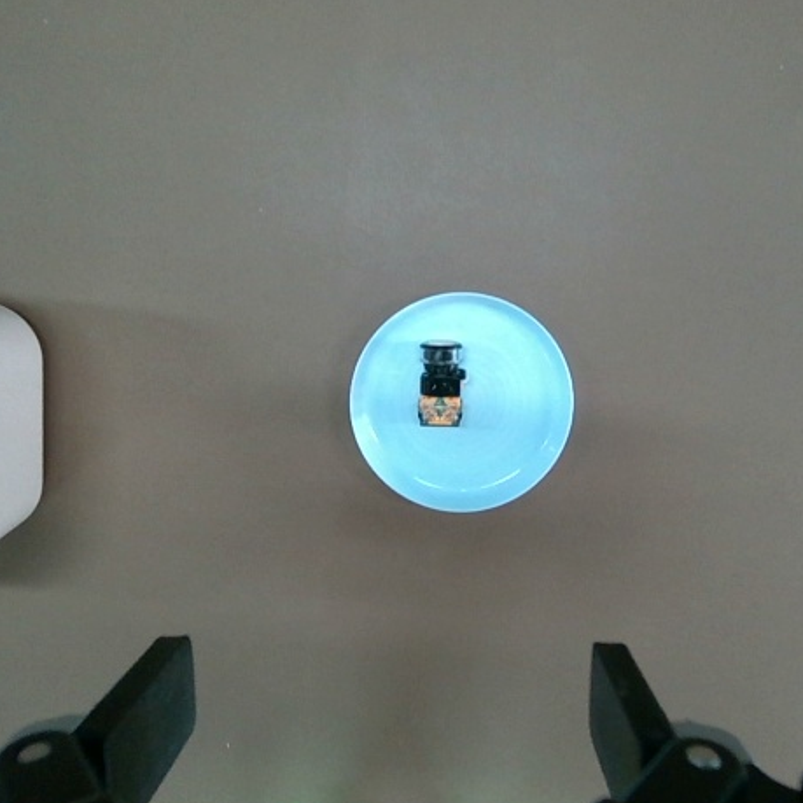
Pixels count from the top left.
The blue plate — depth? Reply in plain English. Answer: Measured from the camera, the blue plate is 0.585 metres away.
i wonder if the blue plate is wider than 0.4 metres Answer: No.
